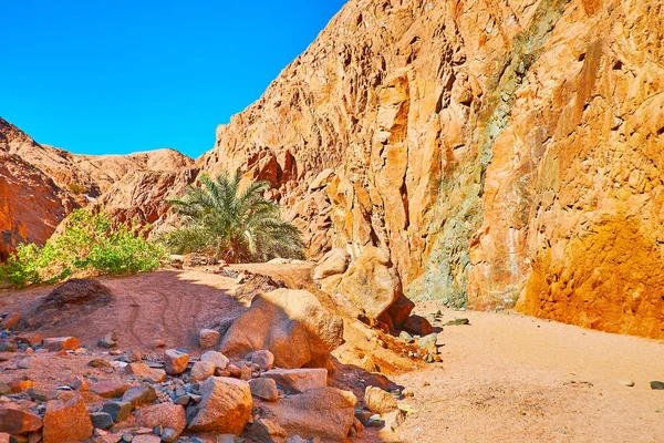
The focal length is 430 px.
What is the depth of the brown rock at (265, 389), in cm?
423.8
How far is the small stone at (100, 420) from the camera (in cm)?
296.1
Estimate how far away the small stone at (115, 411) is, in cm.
314.8
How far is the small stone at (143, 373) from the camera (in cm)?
410.9
